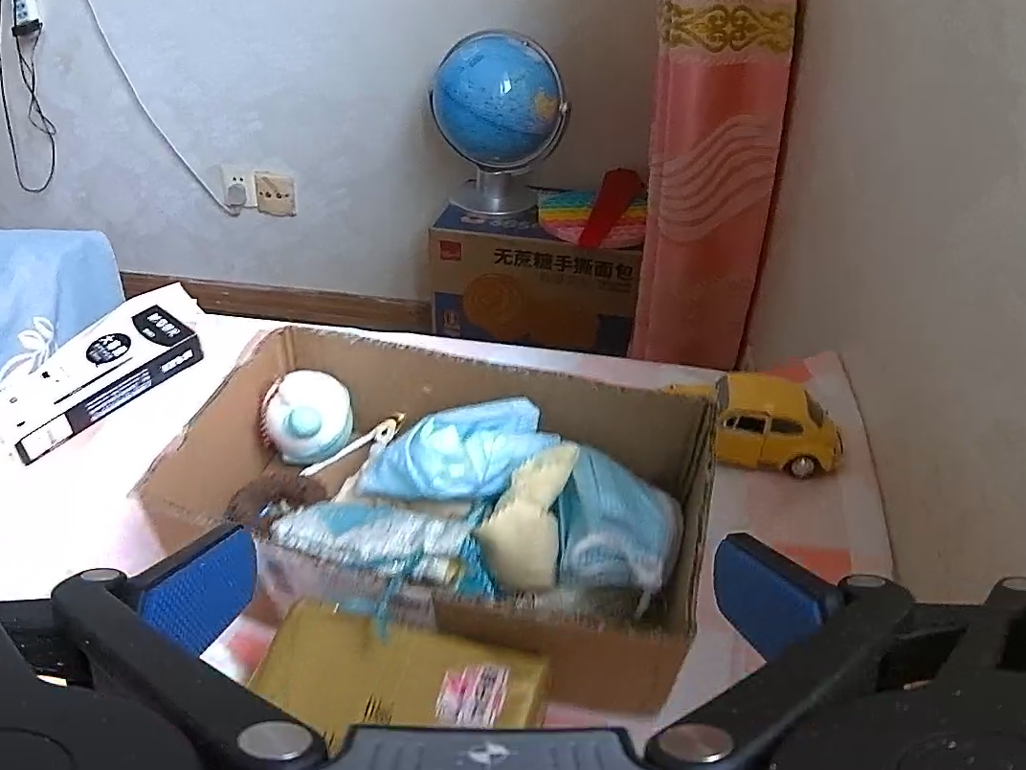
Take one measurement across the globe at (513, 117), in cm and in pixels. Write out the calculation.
Real size ≈ 19.2 cm
Edges: (443, 136), (567, 103)
Size in pixels = √((567 − 443)² + (136 − 103)²) = 128 px
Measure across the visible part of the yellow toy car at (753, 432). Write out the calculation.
Real size ≈ 5.2 cm
Edges: (747, 466), (765, 374)
Size in pixels = √((765 − 747)² + (466 − 374)²) = 94 px
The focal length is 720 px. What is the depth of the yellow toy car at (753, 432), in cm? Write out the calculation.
Distance = focal length × real size ÷ size in pixels = 720 × 5.2 ÷ 94 = 39.8 cm
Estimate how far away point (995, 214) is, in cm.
25.6
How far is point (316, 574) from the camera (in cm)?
25.0
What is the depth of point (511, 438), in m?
0.317
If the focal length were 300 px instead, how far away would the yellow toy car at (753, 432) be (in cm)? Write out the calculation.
Distance = focal length × real size ÷ size in pixels = 300 × 5.2 ÷ 94 = 16.6 cm
